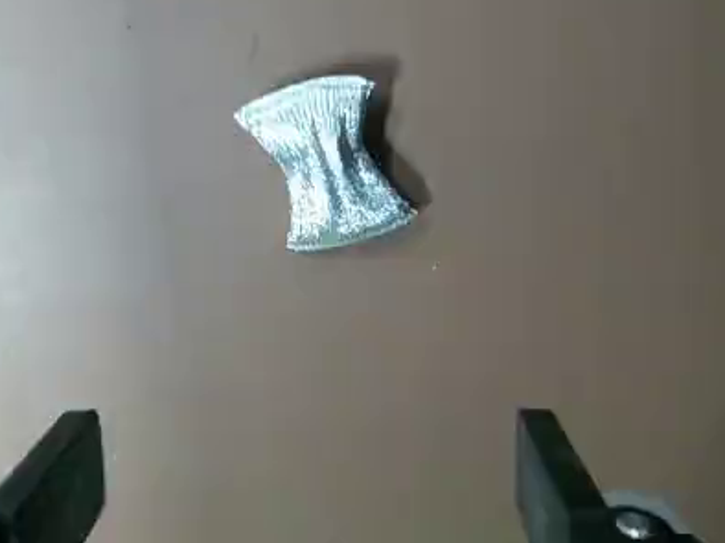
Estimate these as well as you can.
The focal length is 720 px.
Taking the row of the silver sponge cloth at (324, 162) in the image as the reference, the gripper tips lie below it.
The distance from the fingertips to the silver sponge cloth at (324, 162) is 326 millimetres.
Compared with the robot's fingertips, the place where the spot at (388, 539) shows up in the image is lower.
